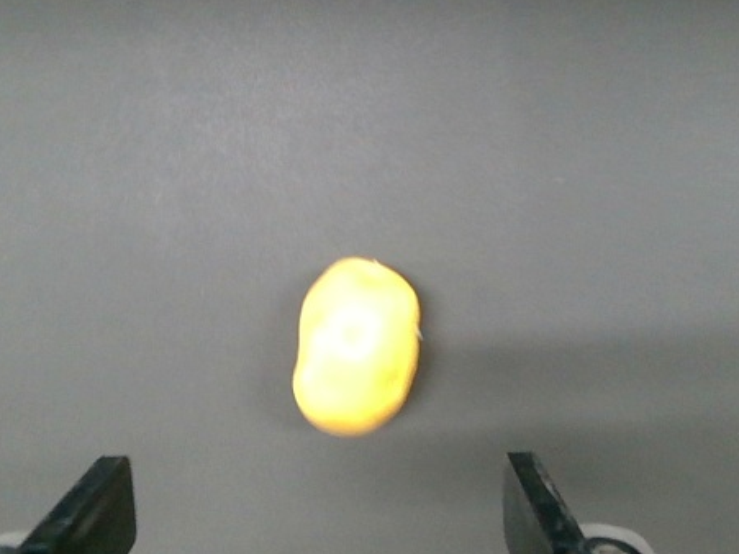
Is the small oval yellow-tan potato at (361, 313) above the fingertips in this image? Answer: Yes.
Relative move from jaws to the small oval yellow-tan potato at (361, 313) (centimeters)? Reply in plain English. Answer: The fingertips will meet the small oval yellow-tan potato at (361, 313) after a gripper-frame move of 1.0 centimeters to the right, 1.7 centimeters up and 16.9 centimeters forward.
